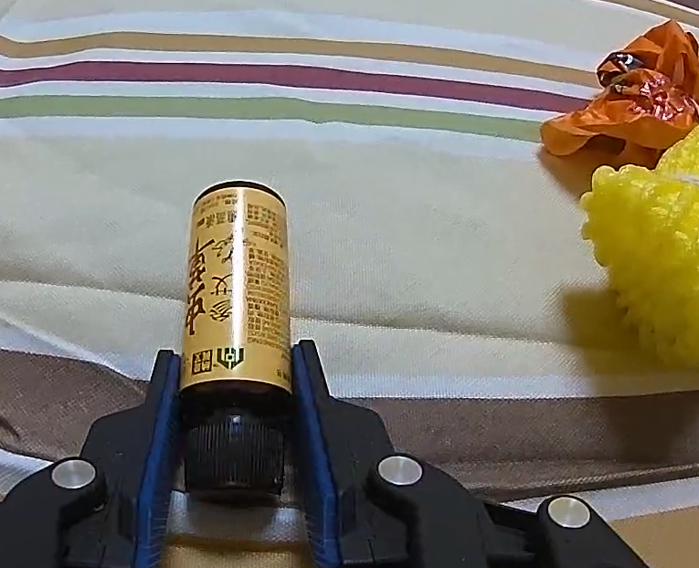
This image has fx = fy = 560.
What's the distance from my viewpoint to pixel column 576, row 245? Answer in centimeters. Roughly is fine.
16 cm
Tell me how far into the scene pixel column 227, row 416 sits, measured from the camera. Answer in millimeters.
103 mm
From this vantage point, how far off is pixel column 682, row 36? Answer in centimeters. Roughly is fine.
16 cm
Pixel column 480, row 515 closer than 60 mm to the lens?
no
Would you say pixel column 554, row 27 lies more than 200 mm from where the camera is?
yes
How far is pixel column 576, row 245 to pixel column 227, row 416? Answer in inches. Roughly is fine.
5 in
